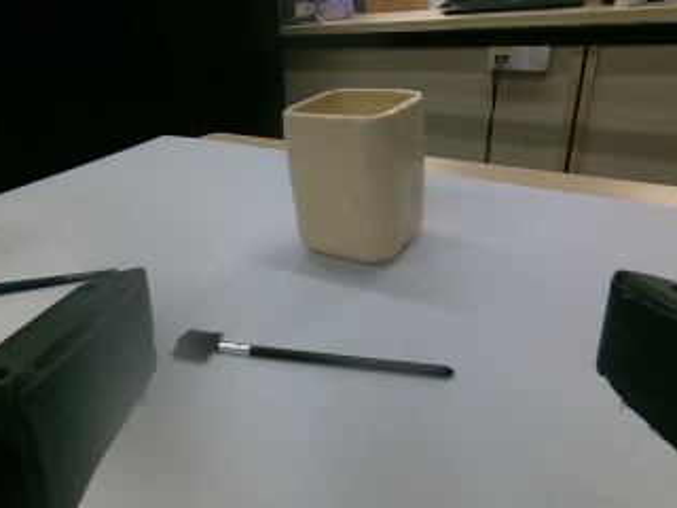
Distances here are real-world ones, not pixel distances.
What is the distance between the spot at pixel (561, 437) and the spot at pixel (398, 176), measured point to point? Reply in plain English.
~18.1cm
Which has the lower depth value, the spot at pixel (352, 331) or the spot at pixel (616, 195)? Reply in plain English.
It's the spot at pixel (352, 331).
Say whether the spot at pixel (572, 153) sits closer to the lens than the spot at pixel (398, 176) does. (yes/no)
No.
Not the pixel distance, the real one: how far is the spot at pixel (282, 252) from the spot at pixel (24, 284)? Reply in plain English.
Around 19.9cm, point to point.
Is the distance from the camera to the spot at pixel (282, 252) smaller than the distance from the camera to the spot at pixel (561, 437)? (yes/no)
No.
Checking: how far is the spot at pixel (24, 284) from my camera right now? Reply in plain English.
Roughly 34.8cm from the viewpoint.
how far away is the spot at pixel (572, 153) from the spot at pixel (616, 195)
Reply in plain English.
107.0cm
